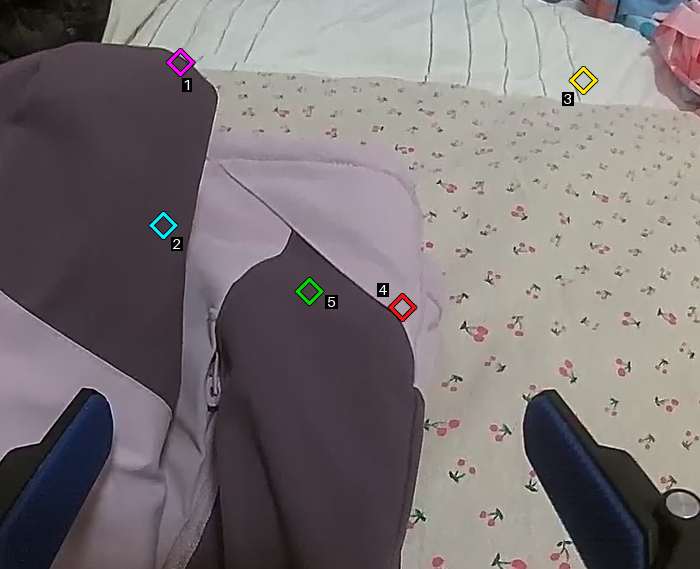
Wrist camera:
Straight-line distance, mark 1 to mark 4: 124 millimeters.
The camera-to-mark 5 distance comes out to 180 millimeters.
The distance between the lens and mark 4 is 190 millimeters.
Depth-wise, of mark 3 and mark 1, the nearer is mark 1.
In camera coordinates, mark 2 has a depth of 150 millimeters.
